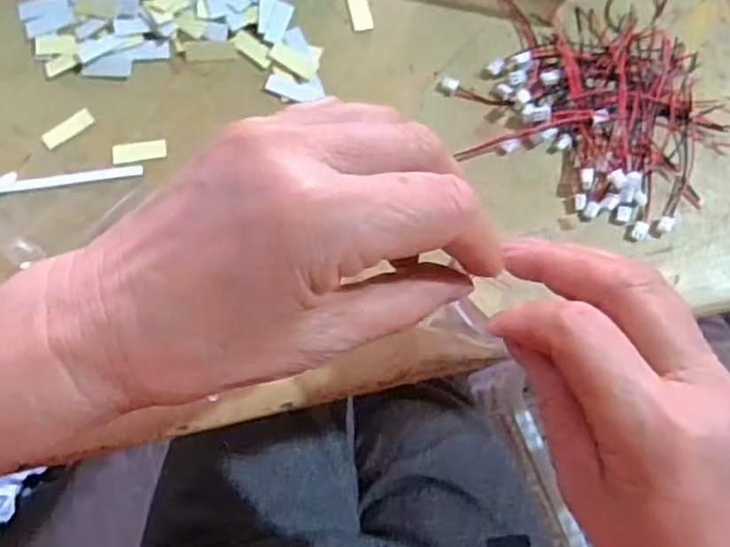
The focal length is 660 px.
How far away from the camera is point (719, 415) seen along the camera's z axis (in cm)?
19.6

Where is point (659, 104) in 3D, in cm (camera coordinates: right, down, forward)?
(15.8, -9.1, 35.8)

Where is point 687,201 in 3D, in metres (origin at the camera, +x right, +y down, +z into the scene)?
(0.167, -0.038, 0.350)

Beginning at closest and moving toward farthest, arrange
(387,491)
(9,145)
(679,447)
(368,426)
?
(679,447)
(9,145)
(387,491)
(368,426)

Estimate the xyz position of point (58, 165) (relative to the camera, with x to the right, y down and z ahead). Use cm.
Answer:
(-16.2, -5.7, 34.0)

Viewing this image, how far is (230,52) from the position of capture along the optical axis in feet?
1.16

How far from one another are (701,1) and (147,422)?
37.7 cm

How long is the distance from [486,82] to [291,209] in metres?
0.24

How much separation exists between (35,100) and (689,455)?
33.9cm

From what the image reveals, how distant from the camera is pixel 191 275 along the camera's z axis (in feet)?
0.54

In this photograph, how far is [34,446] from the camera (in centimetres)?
18.6

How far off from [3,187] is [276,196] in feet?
0.80

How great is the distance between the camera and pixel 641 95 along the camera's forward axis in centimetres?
35.7

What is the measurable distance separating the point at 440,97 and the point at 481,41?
0.143ft

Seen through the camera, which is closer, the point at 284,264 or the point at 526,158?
the point at 284,264

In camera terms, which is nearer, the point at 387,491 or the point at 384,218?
the point at 384,218

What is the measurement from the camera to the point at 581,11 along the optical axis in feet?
1.23

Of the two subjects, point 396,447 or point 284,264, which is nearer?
point 284,264

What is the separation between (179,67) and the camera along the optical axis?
0.35m

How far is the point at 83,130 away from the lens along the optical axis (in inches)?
13.49

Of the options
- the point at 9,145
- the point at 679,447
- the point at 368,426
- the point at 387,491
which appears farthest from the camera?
the point at 368,426

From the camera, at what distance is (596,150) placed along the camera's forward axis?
34.5cm

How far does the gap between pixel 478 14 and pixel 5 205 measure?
10.91 inches
